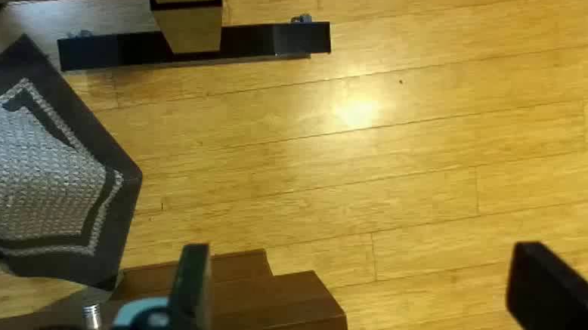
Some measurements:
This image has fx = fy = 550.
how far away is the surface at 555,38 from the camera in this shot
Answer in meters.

1.449 m

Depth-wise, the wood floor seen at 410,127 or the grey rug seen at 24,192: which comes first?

the grey rug

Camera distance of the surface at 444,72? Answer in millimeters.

1417 mm

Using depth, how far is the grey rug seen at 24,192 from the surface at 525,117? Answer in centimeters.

121.8 cm

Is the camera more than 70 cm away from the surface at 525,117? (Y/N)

Y

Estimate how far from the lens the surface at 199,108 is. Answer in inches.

53.4 in

